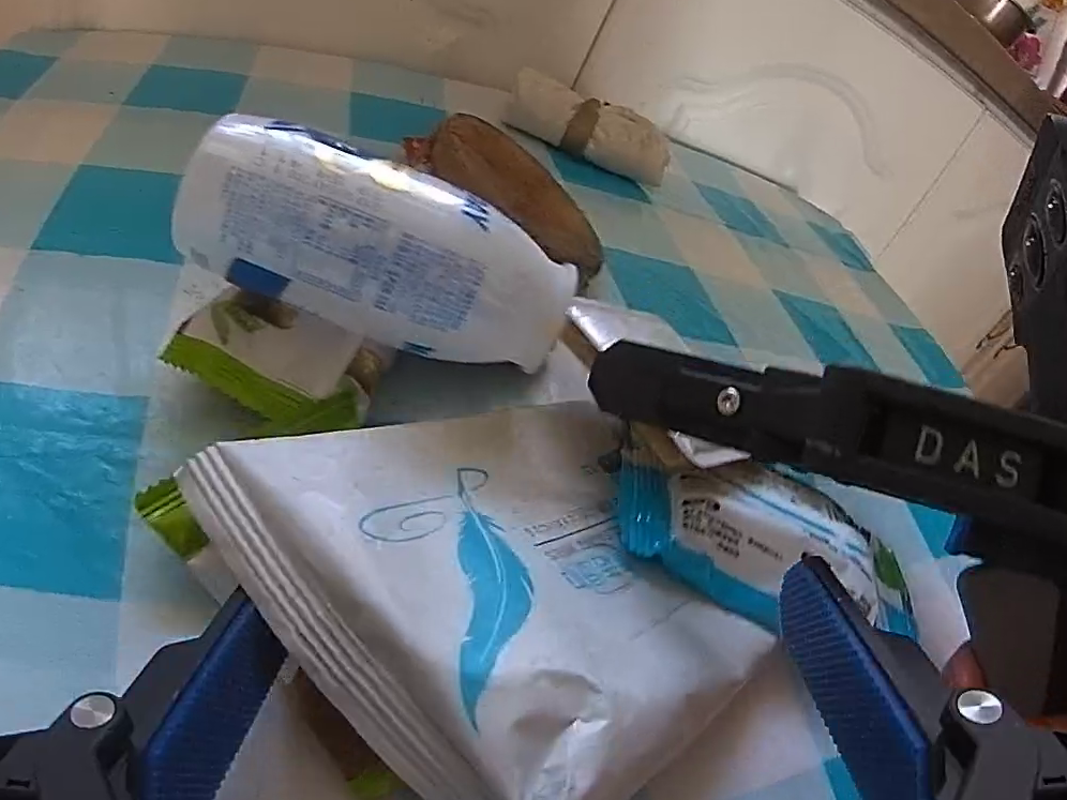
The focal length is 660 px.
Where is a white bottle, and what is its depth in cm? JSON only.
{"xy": [346, 236], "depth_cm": 13.3}
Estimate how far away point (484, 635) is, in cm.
10.6
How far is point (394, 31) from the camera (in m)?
0.35
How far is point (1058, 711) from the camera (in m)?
0.10
